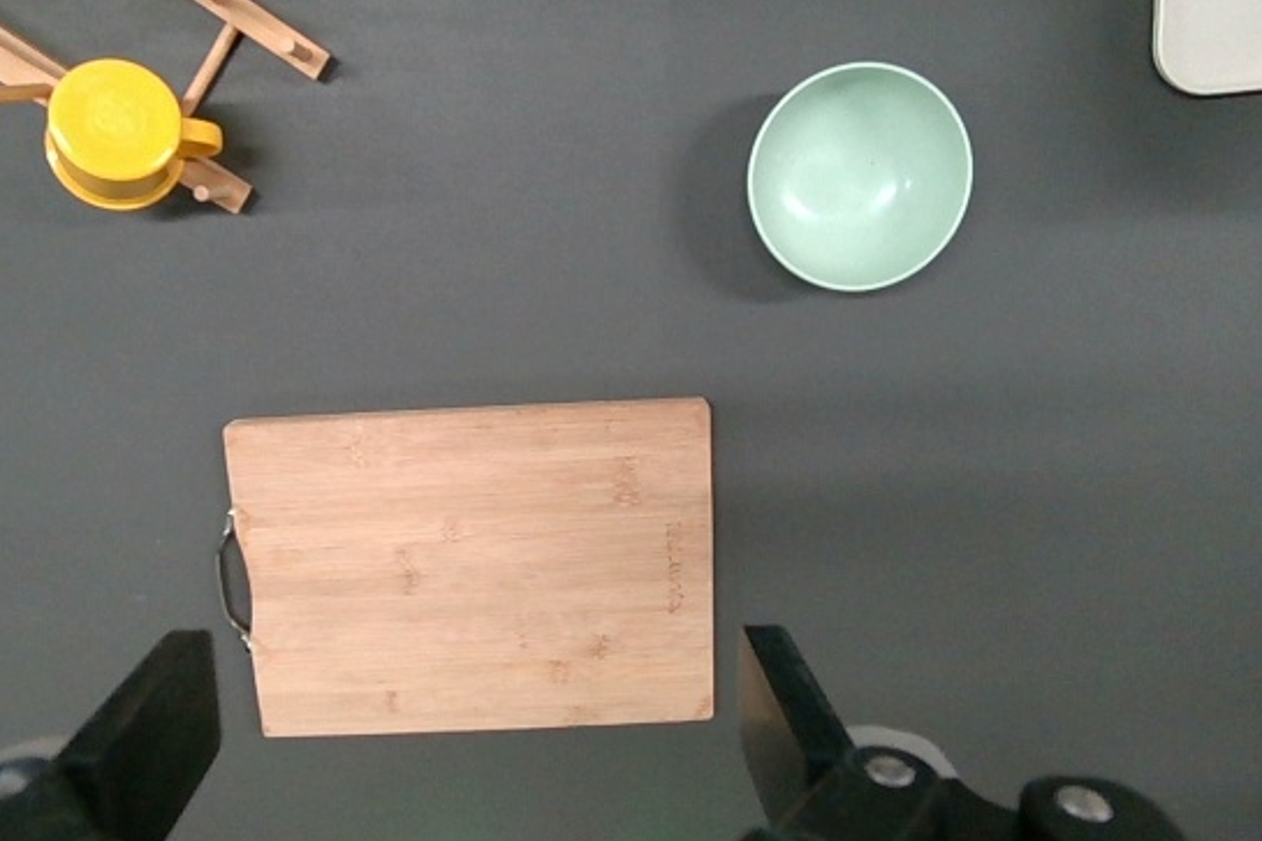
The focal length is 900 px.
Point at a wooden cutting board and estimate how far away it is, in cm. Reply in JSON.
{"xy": [466, 568], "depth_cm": 62.7}
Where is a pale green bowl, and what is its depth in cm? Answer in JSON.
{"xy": [862, 156], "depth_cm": 56.9}
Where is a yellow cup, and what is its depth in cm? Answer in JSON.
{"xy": [121, 140], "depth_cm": 47.9}
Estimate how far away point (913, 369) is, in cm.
61.1
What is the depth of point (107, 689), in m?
0.661
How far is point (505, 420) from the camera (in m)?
0.607
